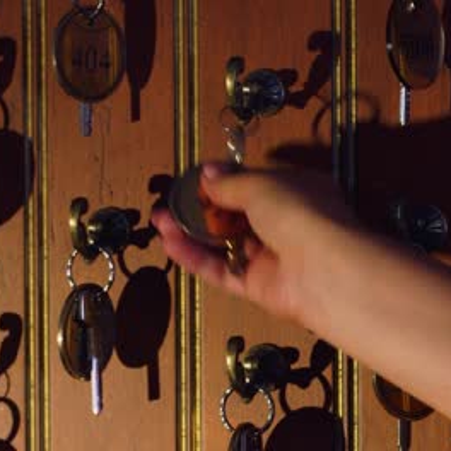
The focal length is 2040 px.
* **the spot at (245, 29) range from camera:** 1.116 m
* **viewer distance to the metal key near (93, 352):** 1.117 m
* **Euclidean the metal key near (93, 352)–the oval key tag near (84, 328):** 0.014 m
